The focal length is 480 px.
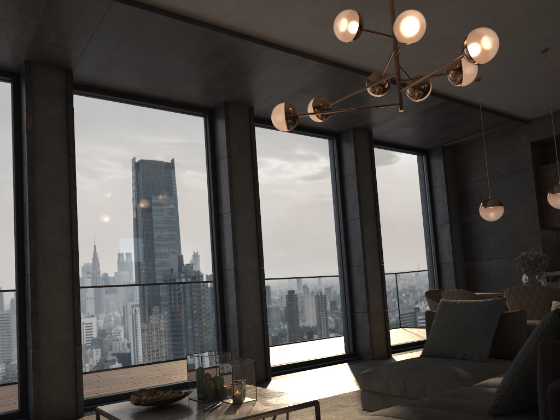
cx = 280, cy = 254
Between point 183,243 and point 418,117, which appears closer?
point 183,243

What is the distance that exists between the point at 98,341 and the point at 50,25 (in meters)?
2.65

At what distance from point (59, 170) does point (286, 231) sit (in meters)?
2.64

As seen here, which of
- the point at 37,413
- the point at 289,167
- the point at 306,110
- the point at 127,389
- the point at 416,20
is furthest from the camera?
the point at 289,167

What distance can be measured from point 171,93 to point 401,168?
12.4 ft

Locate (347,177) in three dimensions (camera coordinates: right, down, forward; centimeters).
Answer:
(89, -102, 639)

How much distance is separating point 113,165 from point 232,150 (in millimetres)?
1244

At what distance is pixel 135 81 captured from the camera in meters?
4.58

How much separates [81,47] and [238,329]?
2.92 metres

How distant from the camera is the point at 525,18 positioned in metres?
4.04

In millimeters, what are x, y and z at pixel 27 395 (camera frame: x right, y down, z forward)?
(-2111, 1175, 4030)

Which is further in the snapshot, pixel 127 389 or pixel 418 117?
pixel 418 117

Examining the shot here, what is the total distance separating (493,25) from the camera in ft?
13.5

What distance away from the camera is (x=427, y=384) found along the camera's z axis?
2873mm

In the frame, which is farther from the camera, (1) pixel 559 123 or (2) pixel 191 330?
(1) pixel 559 123

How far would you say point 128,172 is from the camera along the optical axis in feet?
15.7

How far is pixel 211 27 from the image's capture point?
381 centimetres

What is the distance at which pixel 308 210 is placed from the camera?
611 cm

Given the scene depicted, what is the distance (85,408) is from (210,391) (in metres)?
2.04

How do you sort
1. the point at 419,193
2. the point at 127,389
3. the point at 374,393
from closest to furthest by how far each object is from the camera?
the point at 374,393 → the point at 127,389 → the point at 419,193

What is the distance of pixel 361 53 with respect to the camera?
445cm

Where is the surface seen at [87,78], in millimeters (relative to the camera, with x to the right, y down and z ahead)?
(-1776, -1624, 4462)

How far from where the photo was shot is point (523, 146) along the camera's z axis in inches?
266
